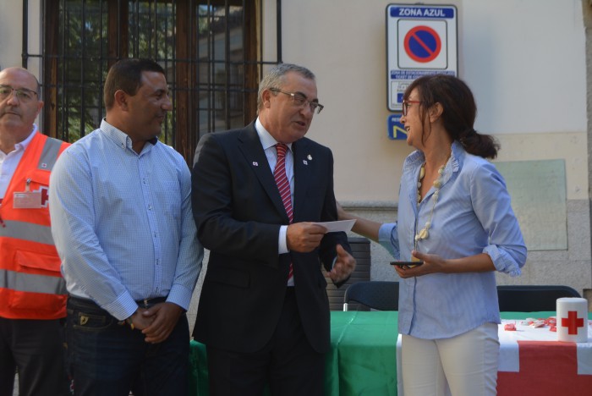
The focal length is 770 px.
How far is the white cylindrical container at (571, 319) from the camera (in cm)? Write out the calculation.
Opposite edges: (571, 297), (571, 341)
True size ≈ 19.6 cm
Apparent size = 341 - 297 = 44 px
Depth = focal length × true size / apparent size = 770 × 19.6 / 44 = 343.0 cm
